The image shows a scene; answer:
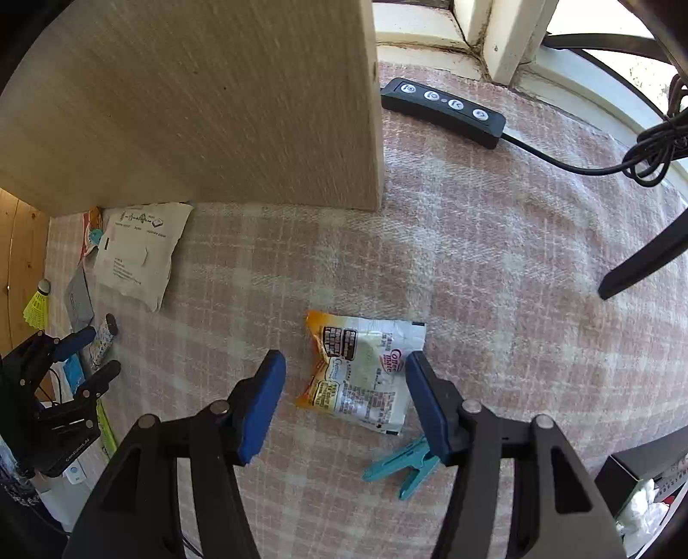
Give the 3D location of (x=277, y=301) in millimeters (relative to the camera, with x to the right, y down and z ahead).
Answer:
(-36, 9, 139)

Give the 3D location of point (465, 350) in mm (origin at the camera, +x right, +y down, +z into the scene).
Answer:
(61, 33, 119)

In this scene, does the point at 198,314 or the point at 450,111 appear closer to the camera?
the point at 450,111

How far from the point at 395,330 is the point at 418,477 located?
87 millimetres

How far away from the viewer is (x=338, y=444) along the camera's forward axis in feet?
0.424

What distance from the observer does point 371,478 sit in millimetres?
119

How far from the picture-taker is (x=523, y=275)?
114 mm

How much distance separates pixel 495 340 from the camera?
117 mm

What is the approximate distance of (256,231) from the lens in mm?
144

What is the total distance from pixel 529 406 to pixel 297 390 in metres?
0.133

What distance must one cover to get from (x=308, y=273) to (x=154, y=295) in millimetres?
128

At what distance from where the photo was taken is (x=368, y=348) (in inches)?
4.83

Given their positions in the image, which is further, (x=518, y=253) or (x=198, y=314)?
(x=198, y=314)

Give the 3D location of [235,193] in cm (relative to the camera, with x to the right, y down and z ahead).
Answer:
(-6.3, -5.4, 14.0)

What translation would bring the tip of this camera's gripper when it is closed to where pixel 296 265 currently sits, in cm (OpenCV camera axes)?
(-2.6, -4.6, 0.9)

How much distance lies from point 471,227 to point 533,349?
0.244 ft

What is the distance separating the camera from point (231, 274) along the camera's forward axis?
14.6cm

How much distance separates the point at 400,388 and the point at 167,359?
0.162 m

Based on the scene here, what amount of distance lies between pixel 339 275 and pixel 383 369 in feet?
0.168

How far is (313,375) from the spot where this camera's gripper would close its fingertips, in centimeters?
2.0

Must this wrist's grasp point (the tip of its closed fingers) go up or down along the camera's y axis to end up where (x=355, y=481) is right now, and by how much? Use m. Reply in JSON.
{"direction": "down", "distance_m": 0.081}

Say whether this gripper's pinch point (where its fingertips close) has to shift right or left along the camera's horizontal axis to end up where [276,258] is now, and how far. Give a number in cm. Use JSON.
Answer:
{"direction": "left", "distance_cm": 3.8}

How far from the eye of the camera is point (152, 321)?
16.3 cm

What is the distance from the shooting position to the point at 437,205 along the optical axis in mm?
125
